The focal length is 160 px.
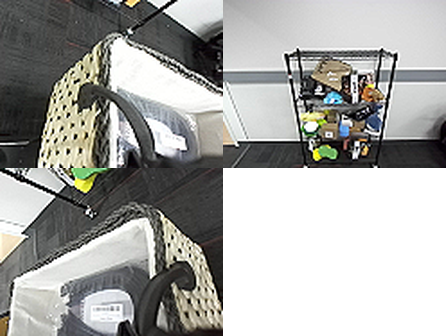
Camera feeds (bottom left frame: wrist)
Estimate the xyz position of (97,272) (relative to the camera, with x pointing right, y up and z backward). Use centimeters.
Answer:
(-2.8, -4.0, -30.7)

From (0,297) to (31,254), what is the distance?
44.30 inches

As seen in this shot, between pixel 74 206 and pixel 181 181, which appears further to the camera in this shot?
pixel 74 206

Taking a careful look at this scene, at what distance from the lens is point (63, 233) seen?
1.499 metres

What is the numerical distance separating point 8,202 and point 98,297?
160.3cm

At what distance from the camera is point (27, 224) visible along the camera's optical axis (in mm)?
1789

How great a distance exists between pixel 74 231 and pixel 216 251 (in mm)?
1078

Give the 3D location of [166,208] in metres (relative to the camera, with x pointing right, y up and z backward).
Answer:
(0.302, 0.239, -0.856)

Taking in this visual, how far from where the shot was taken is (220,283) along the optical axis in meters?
0.652

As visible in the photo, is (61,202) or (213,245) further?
(61,202)

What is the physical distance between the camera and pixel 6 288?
2.287 m

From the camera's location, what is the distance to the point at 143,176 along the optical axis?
98.5 centimetres

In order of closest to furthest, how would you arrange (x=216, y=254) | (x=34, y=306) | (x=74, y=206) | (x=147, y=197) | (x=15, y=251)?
1. (x=34, y=306)
2. (x=216, y=254)
3. (x=147, y=197)
4. (x=74, y=206)
5. (x=15, y=251)

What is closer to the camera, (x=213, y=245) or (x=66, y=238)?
(x=213, y=245)

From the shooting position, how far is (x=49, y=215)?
1727 mm

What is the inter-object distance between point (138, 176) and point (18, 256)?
6.326ft

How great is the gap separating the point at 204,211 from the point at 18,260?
7.305ft

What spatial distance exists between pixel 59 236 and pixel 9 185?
58.7 centimetres

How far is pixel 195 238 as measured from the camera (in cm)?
74.4

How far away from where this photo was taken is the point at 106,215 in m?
1.154

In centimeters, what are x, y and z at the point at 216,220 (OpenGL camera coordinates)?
(46.9, 13.9, -69.7)

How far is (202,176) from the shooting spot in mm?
757

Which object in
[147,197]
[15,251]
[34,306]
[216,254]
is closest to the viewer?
[34,306]
